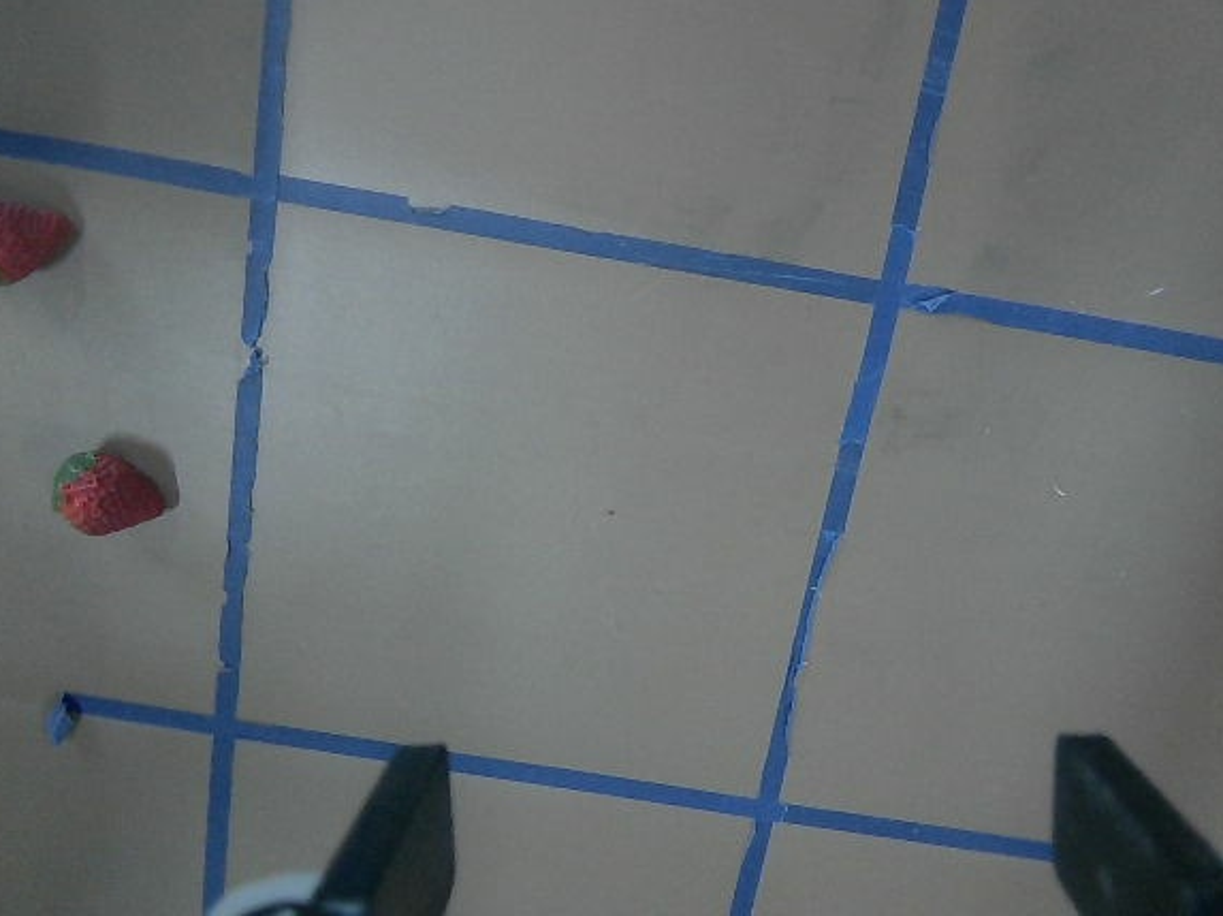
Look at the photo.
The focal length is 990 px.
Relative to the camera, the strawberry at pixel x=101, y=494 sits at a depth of 379 millimetres.
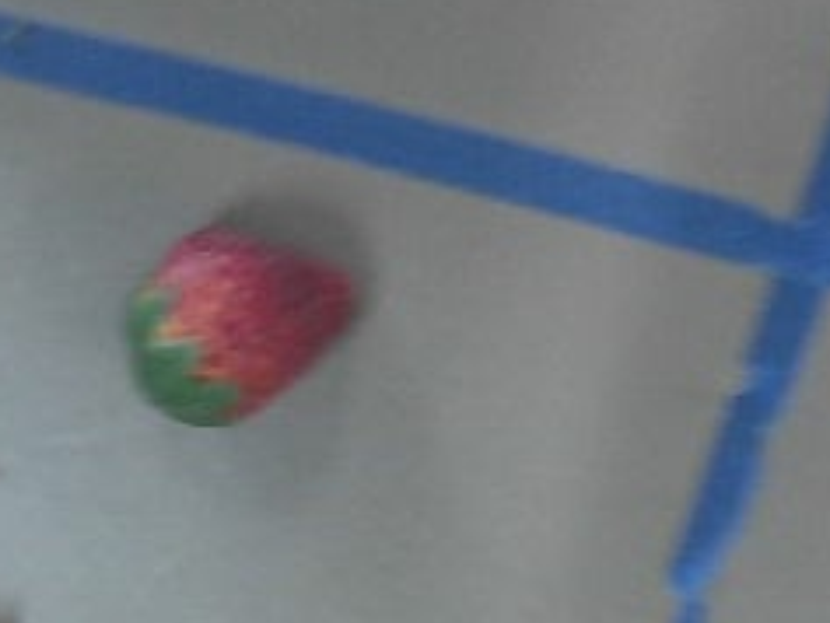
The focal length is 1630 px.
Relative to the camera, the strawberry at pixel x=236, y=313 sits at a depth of 255 millimetres.
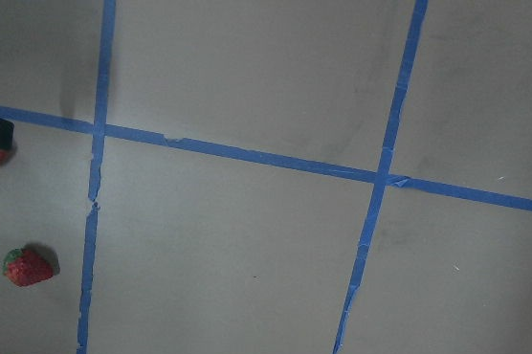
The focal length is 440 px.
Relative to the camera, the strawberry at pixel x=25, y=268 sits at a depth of 377 millimetres.
